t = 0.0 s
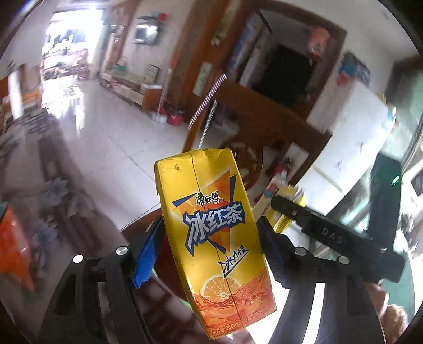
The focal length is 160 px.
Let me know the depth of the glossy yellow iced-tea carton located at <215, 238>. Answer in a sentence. The glossy yellow iced-tea carton located at <215, 238> has a depth from the camera of 9.9 cm.
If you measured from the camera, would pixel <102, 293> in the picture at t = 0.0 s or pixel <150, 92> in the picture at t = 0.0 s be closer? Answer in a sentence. Of pixel <102, 293> in the picture at t = 0.0 s and pixel <150, 92> in the picture at t = 0.0 s, the one in front from the camera's view is pixel <102, 293> in the picture at t = 0.0 s.
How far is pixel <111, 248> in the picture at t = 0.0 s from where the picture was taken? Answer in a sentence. Pixel <111, 248> in the picture at t = 0.0 s has a depth from the camera of 16.1 cm.
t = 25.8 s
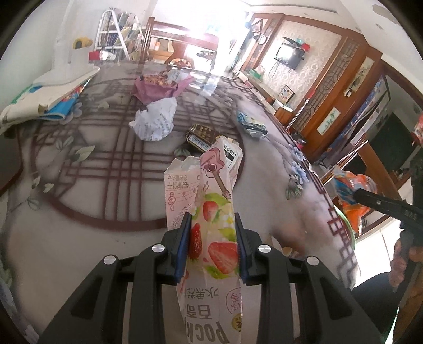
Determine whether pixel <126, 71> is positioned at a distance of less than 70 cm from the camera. Yep.
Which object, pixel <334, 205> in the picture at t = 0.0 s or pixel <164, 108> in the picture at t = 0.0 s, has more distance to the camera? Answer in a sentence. Of pixel <334, 205> in the picture at t = 0.0 s and pixel <164, 108> in the picture at t = 0.0 s, the more distant from the viewpoint is pixel <164, 108> in the picture at t = 0.0 s.
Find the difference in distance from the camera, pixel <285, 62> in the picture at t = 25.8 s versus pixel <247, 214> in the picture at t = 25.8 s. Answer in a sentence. Seen from the camera, pixel <285, 62> in the picture at t = 25.8 s lies further off than pixel <247, 214> in the picture at t = 25.8 s by about 215.2 cm.
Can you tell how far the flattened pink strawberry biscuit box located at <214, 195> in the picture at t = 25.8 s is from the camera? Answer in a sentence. The flattened pink strawberry biscuit box located at <214, 195> in the picture at t = 25.8 s sits 9.6 cm from the camera.
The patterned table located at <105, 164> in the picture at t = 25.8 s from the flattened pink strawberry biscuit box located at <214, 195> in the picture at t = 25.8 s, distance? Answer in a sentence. The estimated distance from the flattened pink strawberry biscuit box located at <214, 195> in the picture at t = 25.8 s to the patterned table located at <105, 164> in the picture at t = 25.8 s is 16.7 cm.
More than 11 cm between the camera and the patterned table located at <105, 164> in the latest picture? Yep.
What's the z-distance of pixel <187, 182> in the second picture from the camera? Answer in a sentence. Measured from the camera, pixel <187, 182> in the second picture is 12.6 cm away.
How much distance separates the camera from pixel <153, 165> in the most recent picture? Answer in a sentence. Relative to the camera, pixel <153, 165> in the most recent picture sits at a depth of 21.1 cm.
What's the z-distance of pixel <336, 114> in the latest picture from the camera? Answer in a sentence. Pixel <336, 114> in the latest picture has a depth from the camera of 165.5 cm.
